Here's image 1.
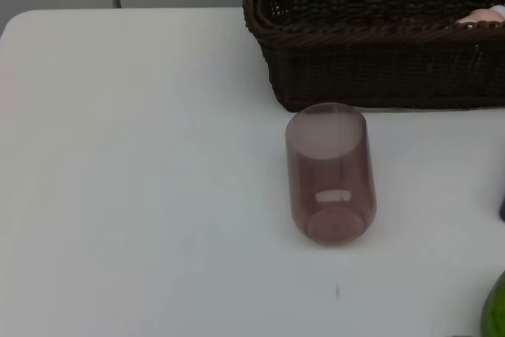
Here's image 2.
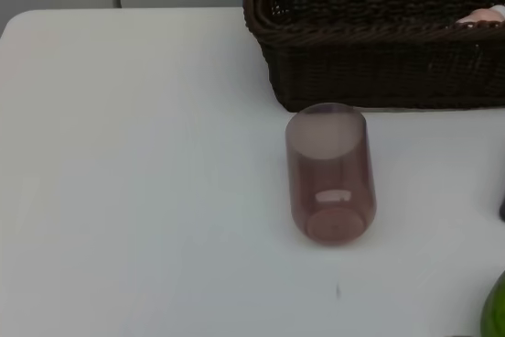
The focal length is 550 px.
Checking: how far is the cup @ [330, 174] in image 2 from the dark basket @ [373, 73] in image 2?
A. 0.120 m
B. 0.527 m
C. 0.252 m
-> A. 0.120 m
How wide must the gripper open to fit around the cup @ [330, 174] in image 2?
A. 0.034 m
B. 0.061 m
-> B. 0.061 m
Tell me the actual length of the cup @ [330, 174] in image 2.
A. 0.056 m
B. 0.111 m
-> B. 0.111 m
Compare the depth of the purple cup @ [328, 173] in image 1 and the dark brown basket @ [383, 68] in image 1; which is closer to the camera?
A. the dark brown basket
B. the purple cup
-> B. the purple cup
